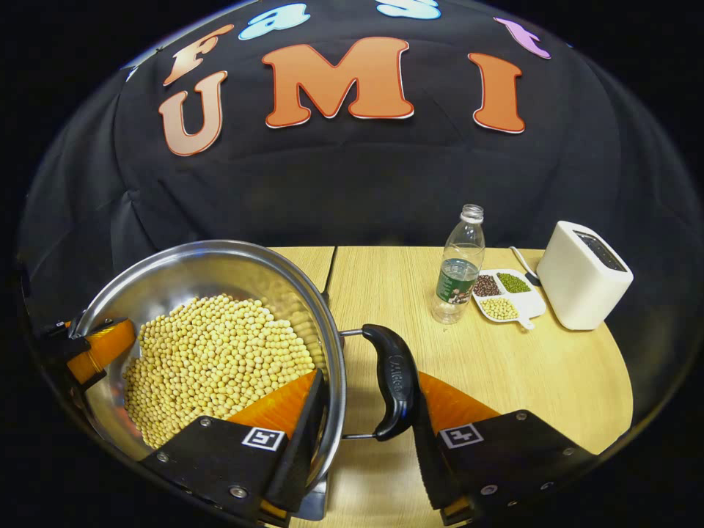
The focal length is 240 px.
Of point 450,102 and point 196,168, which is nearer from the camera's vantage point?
point 450,102

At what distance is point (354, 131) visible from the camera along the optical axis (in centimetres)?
49.2

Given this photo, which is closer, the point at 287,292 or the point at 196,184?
the point at 287,292

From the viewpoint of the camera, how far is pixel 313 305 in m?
0.149

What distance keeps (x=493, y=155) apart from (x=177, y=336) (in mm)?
781

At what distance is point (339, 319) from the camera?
42.8 centimetres

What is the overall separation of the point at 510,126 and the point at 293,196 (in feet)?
2.163

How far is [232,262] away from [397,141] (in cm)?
51.2

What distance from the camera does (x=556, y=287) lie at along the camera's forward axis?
362 millimetres

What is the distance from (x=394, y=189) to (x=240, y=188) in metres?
0.438

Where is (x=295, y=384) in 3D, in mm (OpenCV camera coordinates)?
(-32, 75, 111)

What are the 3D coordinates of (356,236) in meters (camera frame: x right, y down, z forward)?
(0.014, -0.093, 0.694)

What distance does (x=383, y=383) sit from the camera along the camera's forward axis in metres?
0.110

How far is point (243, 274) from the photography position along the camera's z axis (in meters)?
0.215

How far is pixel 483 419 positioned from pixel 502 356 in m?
0.338

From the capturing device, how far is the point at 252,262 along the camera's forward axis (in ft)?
0.654

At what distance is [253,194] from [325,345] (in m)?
0.623

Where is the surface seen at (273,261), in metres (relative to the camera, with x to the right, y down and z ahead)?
(-0.064, -0.003, 0.185)

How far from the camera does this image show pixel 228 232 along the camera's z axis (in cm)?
69.7

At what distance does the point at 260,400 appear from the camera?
0.298 feet

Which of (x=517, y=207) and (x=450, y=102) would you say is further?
(x=517, y=207)

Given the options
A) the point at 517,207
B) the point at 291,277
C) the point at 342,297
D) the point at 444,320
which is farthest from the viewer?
the point at 517,207

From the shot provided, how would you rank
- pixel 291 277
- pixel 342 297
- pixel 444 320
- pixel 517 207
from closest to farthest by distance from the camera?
pixel 291 277, pixel 444 320, pixel 342 297, pixel 517 207
